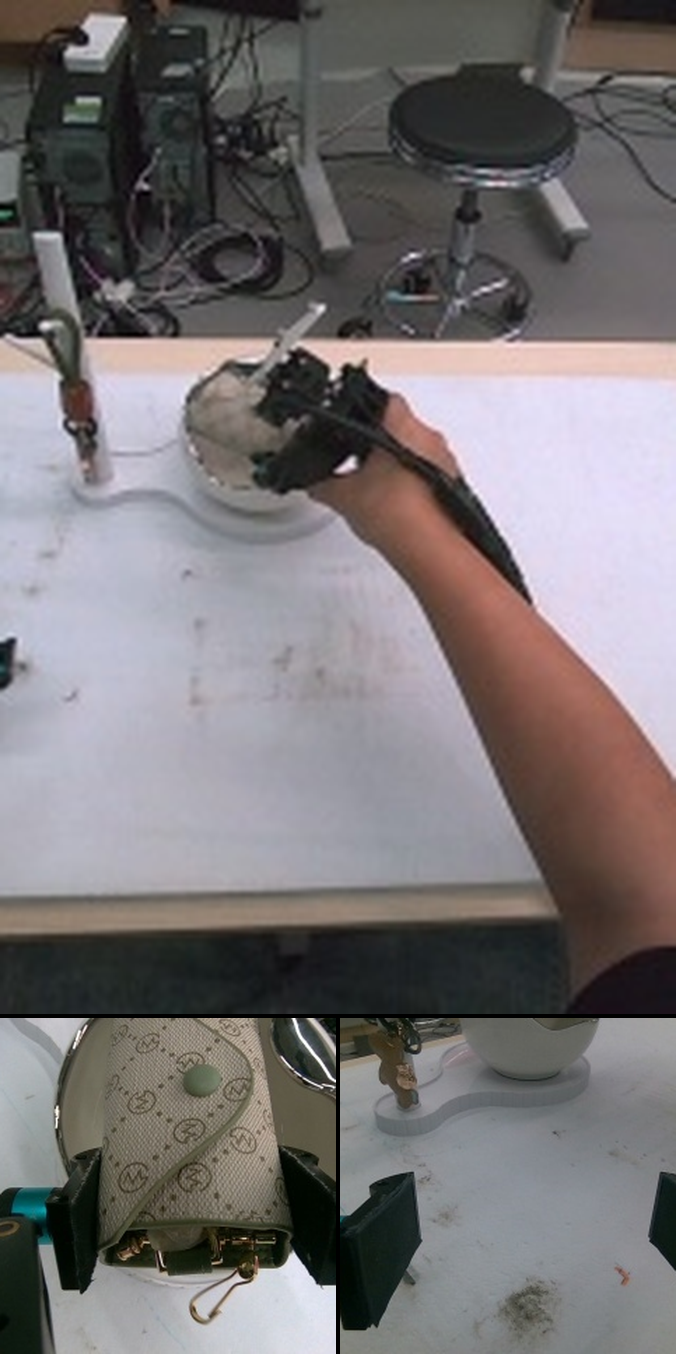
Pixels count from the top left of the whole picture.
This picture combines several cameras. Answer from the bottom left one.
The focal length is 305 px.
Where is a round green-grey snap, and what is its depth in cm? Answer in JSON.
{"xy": [202, 1081], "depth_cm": 9.4}
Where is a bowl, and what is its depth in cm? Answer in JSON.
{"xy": [317, 1095], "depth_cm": 11.9}
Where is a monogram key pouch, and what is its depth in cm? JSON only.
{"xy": [192, 1150], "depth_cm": 8.9}
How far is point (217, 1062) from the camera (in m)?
0.098
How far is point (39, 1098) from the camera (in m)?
0.197
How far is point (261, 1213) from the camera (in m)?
0.086
